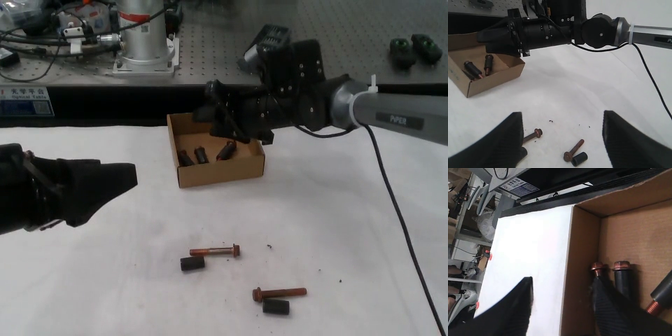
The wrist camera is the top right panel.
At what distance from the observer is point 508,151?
0.297 ft

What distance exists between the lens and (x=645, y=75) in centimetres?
79.6

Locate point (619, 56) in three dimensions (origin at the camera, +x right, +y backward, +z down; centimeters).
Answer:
(29.6, -86.4, -10.0)

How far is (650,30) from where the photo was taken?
32.0 centimetres

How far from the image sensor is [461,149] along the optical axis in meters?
0.291

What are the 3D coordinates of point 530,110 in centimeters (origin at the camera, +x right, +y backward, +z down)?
(-7.0, -41.1, 8.0)

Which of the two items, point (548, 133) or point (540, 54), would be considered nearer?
point (548, 133)

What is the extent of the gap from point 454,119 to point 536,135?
156 mm

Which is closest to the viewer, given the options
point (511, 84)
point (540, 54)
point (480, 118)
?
point (480, 118)

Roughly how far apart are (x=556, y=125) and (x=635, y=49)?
58.2cm

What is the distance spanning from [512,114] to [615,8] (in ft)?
2.779

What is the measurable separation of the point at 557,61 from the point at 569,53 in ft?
0.332

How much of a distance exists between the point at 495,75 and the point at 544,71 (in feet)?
0.609

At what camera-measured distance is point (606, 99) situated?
0.577m

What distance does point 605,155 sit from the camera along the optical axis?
1.346 ft

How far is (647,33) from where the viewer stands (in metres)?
0.320

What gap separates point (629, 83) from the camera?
0.735 metres

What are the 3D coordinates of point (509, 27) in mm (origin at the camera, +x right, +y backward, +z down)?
(-92, -311, -89)

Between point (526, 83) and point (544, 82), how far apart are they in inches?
2.24

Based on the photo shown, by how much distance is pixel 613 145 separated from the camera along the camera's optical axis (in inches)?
3.91

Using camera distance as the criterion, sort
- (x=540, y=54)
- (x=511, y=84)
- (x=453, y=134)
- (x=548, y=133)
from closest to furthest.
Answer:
(x=453, y=134), (x=548, y=133), (x=511, y=84), (x=540, y=54)

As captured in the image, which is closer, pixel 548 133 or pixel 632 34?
pixel 632 34

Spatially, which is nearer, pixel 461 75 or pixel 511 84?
pixel 461 75
